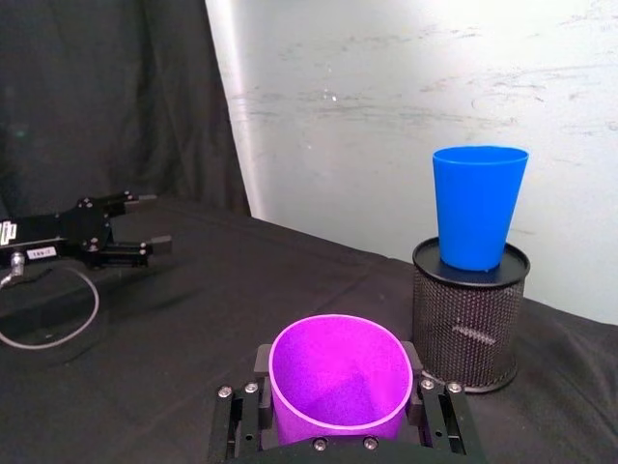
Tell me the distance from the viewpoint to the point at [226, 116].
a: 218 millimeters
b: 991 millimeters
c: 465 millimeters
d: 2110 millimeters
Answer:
b: 991 millimeters
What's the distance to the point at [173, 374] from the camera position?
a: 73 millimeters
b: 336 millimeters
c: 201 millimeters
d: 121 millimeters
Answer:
b: 336 millimeters
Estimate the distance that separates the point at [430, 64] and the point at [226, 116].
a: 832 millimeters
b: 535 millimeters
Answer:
b: 535 millimeters
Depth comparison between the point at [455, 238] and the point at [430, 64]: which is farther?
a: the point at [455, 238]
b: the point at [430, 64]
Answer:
b: the point at [430, 64]
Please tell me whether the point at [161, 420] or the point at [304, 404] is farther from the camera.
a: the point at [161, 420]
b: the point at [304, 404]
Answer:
a: the point at [161, 420]
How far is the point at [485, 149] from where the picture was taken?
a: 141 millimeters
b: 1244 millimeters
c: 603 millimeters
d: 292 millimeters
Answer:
d: 292 millimeters
